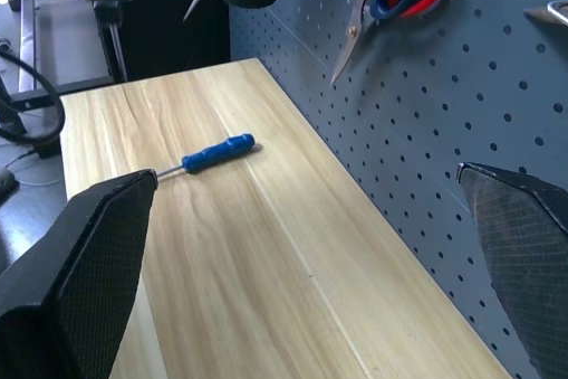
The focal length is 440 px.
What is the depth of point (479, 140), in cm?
29.0
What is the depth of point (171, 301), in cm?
36.4
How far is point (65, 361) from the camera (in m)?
0.064
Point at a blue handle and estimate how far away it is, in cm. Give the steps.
Location: (234, 147)
Edges: (184, 167), (253, 139)
Apparent size = sqrt((253 - 184)^2 + (167 - 139)^2) = 74 px
Physical size ≈ 8.5 cm
Depth = focal length * physical size / apparent size = 440 * 8.5 / 74 = 50.5 cm
